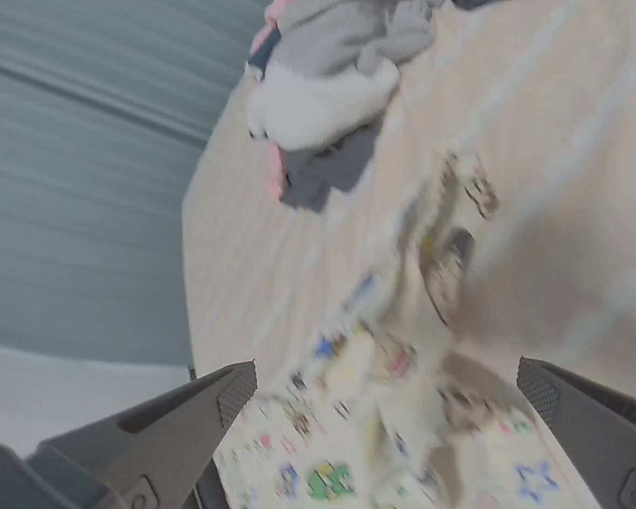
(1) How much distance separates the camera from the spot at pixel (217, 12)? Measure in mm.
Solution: Around 894 mm.
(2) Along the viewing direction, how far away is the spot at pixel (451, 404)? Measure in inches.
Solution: It's about 5.2 in away.
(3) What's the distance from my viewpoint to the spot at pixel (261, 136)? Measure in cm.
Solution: Roughly 32.6 cm.
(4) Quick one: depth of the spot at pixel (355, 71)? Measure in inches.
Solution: That's 8.8 in.
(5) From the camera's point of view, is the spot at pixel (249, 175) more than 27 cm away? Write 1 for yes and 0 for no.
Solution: 1
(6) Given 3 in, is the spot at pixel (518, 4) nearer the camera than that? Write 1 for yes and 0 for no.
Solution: 0
